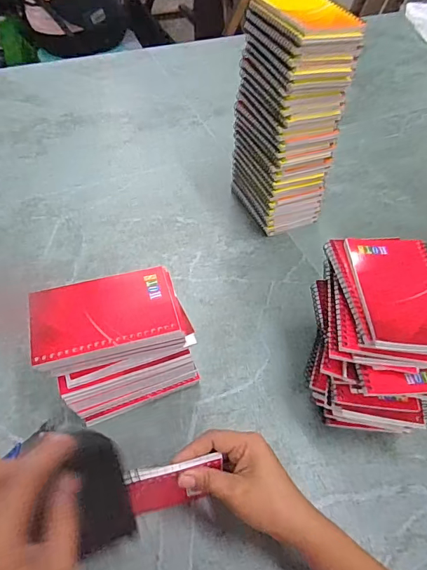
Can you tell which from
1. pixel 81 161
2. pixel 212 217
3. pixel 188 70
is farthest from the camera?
pixel 188 70

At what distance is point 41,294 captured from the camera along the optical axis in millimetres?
409

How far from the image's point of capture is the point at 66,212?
2.261 ft

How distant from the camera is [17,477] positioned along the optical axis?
261 millimetres

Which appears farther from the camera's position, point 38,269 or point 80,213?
point 80,213

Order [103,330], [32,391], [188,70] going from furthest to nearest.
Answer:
1. [188,70]
2. [32,391]
3. [103,330]

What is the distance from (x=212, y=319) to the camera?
1.833 ft

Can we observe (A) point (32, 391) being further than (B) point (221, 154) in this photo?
No

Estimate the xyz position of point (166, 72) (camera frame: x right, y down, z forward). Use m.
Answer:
(-0.112, -0.510, 1.018)

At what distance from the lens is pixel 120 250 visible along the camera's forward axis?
63.6cm

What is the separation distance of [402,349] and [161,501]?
0.275m

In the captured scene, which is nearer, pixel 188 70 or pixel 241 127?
pixel 241 127

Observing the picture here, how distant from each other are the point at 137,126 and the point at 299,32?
0.477m

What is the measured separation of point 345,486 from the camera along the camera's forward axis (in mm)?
432

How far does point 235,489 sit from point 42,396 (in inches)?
10.22

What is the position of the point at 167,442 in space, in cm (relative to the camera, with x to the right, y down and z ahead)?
(-4.9, 17.0, 46.2)

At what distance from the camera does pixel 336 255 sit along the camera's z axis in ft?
1.417

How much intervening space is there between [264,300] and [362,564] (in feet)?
1.040

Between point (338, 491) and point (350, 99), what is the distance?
2.750ft

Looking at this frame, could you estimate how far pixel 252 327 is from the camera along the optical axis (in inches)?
21.75

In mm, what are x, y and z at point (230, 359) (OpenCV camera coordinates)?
(21, 92, 522)

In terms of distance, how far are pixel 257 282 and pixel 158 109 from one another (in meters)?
0.522

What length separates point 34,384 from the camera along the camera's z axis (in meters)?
0.498
